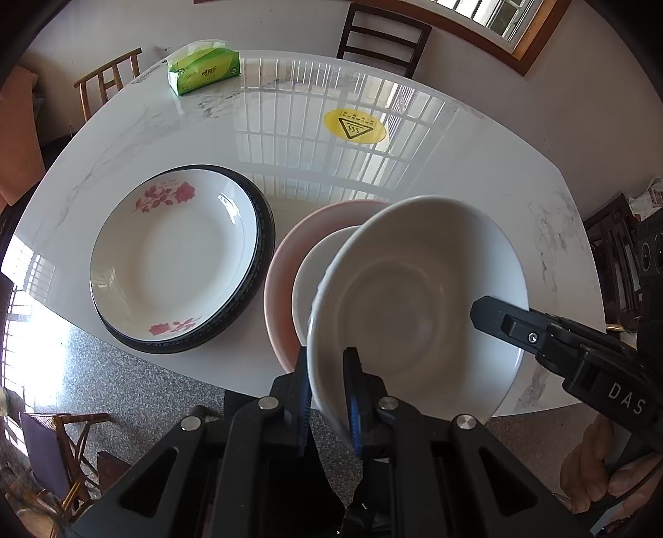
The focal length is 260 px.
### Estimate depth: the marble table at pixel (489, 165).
371 millimetres

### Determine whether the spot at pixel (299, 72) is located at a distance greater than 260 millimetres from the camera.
yes

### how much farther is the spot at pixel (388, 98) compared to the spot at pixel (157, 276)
190 millimetres

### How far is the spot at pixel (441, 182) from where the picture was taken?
317 millimetres

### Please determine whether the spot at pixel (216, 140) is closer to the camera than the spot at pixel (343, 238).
no

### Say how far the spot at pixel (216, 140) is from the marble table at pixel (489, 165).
467 millimetres

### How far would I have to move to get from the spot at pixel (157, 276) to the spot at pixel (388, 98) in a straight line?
490 millimetres

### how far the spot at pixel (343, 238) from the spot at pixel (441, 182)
253 millimetres

